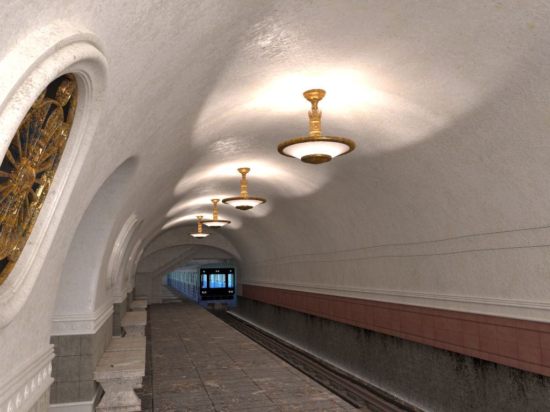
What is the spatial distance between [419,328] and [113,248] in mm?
5720

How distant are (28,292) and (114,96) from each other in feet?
3.96

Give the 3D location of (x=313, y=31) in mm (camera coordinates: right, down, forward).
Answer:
(362, -1642, 4488)

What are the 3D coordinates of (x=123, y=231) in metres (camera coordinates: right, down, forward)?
(-2.27, 0.38, 7.12)

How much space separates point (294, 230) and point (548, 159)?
982 cm

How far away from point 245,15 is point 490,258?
17.5ft

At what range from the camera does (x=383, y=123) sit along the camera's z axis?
6891 mm

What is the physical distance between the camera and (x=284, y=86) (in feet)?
19.3

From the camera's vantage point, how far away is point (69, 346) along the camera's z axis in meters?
5.72

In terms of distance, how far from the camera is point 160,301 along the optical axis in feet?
85.8

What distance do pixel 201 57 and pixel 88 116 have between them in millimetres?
1748

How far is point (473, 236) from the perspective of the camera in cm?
724

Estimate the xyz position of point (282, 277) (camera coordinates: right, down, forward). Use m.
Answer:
(0.28, 2.70, 18.09)

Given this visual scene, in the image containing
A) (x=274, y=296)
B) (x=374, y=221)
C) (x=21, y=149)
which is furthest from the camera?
(x=274, y=296)

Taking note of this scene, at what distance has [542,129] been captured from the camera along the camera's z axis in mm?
5199

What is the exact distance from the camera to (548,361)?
19.9 ft

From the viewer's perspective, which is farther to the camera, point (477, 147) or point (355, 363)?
point (355, 363)

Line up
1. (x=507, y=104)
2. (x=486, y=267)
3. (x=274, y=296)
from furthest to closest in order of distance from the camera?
(x=274, y=296), (x=486, y=267), (x=507, y=104)

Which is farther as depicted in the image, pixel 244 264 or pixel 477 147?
pixel 244 264

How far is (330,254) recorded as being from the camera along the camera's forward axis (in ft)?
42.5

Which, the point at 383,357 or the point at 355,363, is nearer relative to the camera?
the point at 383,357

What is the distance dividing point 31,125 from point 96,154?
1.38m

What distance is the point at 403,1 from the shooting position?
163 inches
